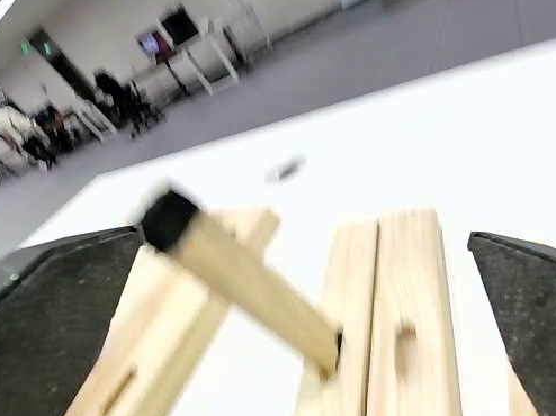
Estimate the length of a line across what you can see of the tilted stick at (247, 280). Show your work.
Physical size ≈ 2.1 cm
Opposite edges: (232, 301), (262, 261)
Size in pixels = √((262 − 232)² + (301 − 261)²) = 50 px
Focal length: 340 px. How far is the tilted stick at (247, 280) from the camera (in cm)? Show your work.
Distance from the camera = focal length × physical size / size in pixels = 340 × 2.1 / 50 = 14.3 cm
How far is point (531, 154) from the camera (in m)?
0.245
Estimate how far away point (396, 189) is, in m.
0.288
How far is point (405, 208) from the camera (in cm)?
26.6
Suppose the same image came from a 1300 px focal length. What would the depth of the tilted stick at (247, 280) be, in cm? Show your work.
Distance from the camera = focal length × physical size / size in pixels = 1300 × 2.1 / 50 = 54.6 cm
